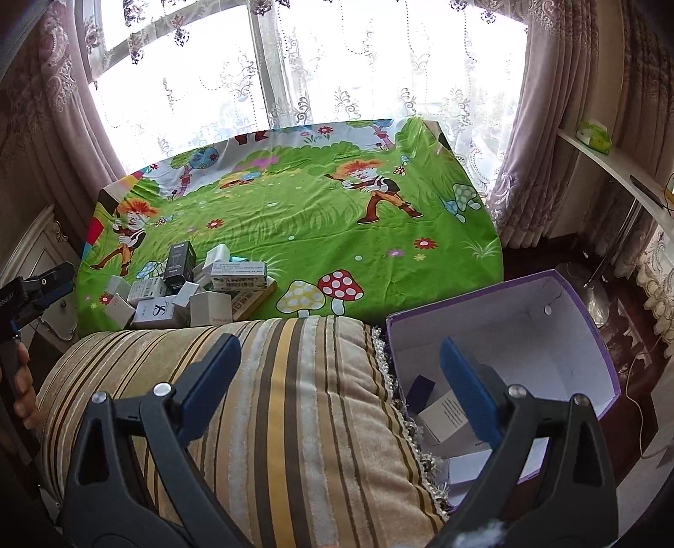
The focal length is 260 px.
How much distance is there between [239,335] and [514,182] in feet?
3.478

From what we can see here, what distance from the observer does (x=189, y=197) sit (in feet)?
1.952

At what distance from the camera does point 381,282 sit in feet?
1.137

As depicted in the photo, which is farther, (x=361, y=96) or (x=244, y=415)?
(x=361, y=96)

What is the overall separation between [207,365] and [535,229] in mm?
1311

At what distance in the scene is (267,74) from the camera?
2.112ft

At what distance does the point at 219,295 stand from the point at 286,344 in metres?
0.129

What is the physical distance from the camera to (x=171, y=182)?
0.641 metres

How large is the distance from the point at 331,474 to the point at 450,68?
1.011 meters

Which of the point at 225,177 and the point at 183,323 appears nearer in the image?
the point at 183,323

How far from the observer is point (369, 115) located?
744mm

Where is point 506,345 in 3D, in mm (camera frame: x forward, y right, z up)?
(355, 277, -140)

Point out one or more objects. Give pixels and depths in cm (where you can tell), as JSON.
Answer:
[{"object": "striped cushion", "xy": [270, 405], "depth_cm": 15.3}, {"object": "open purple-sided bin", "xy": [590, 321]}]

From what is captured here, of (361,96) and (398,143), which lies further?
(361,96)

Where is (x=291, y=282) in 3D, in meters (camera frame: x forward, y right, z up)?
(0.361, -0.070, -0.029)

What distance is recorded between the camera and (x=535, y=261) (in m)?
1.069

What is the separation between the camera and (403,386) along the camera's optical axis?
32.3cm

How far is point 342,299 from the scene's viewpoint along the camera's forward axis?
1.097ft
